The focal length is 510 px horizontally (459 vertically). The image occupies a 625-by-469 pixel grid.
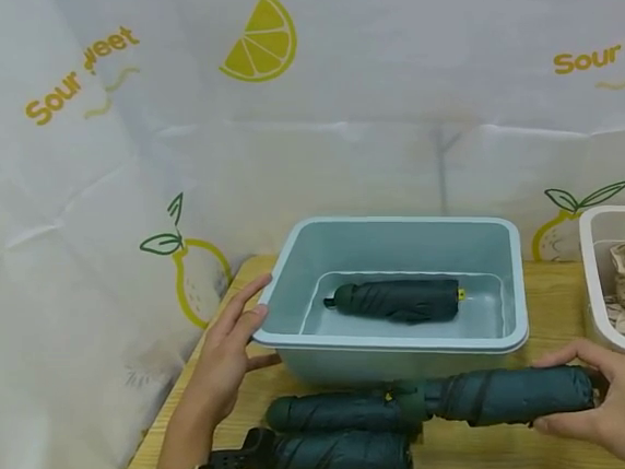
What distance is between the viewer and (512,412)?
0.413 m

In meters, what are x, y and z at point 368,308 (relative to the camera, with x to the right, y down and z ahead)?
(0.076, 0.111, 0.697)

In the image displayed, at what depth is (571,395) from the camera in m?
0.396

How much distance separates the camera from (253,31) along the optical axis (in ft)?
1.853

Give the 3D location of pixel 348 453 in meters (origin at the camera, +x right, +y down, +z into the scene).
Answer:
(0.038, 0.241, 0.532)

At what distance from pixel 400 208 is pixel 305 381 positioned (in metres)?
0.275

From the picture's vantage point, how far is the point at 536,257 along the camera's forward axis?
0.724m

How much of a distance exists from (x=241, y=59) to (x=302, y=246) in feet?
0.848

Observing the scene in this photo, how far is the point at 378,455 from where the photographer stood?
0.521 metres

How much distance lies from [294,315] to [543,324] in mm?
331

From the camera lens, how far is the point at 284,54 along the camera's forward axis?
0.578 meters

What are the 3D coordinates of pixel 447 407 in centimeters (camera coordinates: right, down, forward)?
(11.7, 16.8, 44.3)

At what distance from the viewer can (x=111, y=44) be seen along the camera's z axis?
0.612 meters

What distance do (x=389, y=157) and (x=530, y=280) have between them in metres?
0.306

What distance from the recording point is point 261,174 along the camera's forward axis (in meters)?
0.753

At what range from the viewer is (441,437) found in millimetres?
565

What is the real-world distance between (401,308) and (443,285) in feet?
0.214
